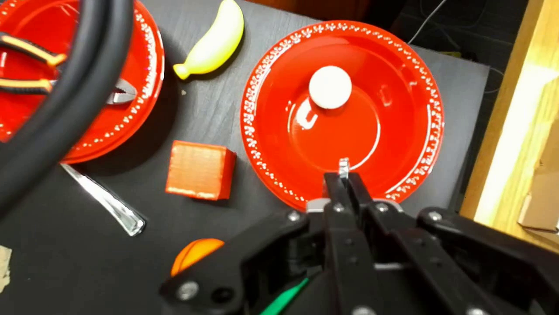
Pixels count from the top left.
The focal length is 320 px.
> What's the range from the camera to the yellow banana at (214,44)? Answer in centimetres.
31.9 centimetres
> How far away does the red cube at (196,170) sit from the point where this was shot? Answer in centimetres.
28.2 centimetres
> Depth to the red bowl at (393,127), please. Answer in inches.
12.4 inches
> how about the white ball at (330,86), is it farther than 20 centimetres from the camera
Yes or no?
yes
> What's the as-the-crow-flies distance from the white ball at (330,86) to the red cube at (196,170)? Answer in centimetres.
14.9 centimetres
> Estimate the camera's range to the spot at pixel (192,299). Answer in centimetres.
8.2 centimetres
